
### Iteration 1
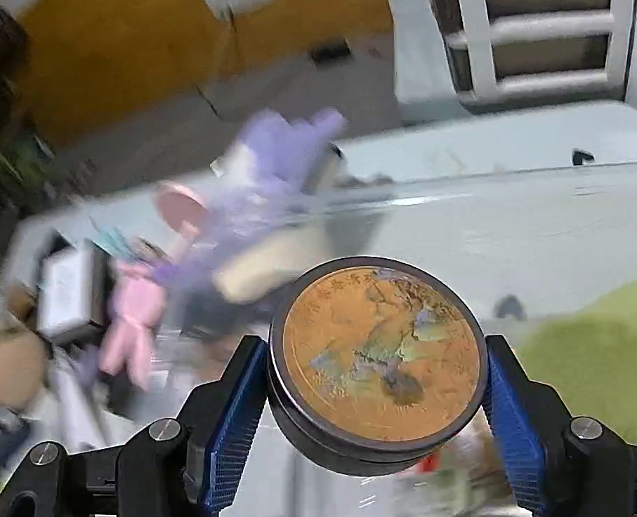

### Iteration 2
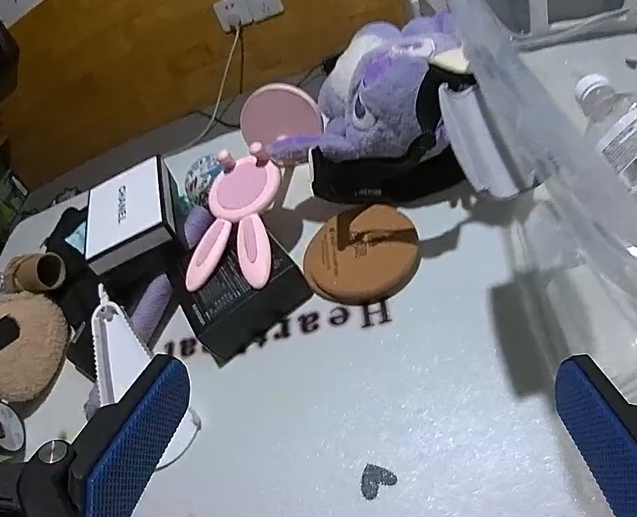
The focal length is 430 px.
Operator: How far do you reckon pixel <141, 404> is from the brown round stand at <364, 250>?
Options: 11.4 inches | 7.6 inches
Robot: 11.4 inches
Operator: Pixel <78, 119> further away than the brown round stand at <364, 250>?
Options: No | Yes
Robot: Yes
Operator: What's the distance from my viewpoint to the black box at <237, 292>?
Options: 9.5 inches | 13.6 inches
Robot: 13.6 inches
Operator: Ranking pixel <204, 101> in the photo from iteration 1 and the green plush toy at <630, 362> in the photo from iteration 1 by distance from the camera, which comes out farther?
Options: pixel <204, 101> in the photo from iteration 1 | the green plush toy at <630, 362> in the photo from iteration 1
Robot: pixel <204, 101> in the photo from iteration 1
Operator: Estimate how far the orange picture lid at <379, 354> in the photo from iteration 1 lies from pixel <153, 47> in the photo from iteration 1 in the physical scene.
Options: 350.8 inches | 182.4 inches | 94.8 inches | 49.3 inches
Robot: 49.3 inches
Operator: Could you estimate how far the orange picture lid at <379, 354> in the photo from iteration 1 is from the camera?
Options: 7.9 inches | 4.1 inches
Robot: 4.1 inches
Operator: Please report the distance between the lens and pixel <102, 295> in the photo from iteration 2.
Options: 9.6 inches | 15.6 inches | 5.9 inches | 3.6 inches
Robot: 15.6 inches
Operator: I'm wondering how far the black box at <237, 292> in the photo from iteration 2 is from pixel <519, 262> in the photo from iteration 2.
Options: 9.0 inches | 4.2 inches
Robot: 9.0 inches
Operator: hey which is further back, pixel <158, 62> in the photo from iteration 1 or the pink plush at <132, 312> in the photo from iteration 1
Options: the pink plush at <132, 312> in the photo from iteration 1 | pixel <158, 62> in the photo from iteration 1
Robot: pixel <158, 62> in the photo from iteration 1
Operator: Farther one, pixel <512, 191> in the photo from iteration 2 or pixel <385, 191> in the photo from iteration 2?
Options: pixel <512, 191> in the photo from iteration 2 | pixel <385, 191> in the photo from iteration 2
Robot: pixel <385, 191> in the photo from iteration 2
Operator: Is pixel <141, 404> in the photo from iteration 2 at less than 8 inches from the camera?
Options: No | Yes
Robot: Yes
